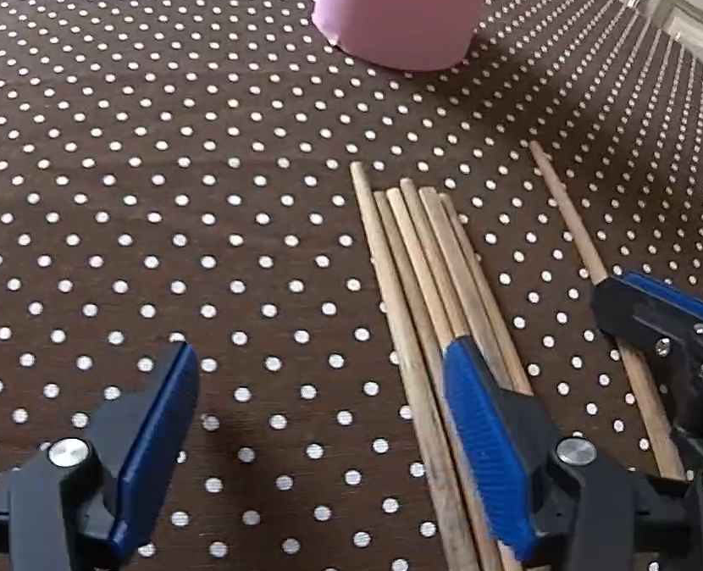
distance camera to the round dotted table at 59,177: 15.9 centimeters
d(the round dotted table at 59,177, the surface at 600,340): 19.7 centimeters
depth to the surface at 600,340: 16.6 centimeters
